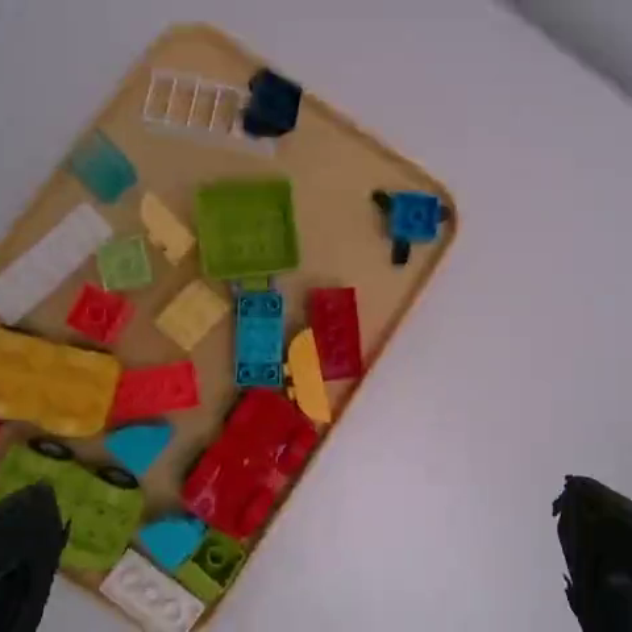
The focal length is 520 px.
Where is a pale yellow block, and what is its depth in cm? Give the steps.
Pixel: (192, 314)
Edges: (170, 339), (213, 291)
Span in the image = √((213 − 170)² + (339 − 291)²) = 64 px
Real span ≈ 4.4 cm
Depth = focal length × real span ÷ span in the image = 520 × 4.4 ÷ 64 = 35.8 cm
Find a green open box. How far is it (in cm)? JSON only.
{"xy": [246, 229], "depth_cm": 35.0}
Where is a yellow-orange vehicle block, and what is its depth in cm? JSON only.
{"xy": [38, 382], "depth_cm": 33.6}
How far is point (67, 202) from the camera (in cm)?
36.6
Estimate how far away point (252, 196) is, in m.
0.345
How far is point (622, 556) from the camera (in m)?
0.076
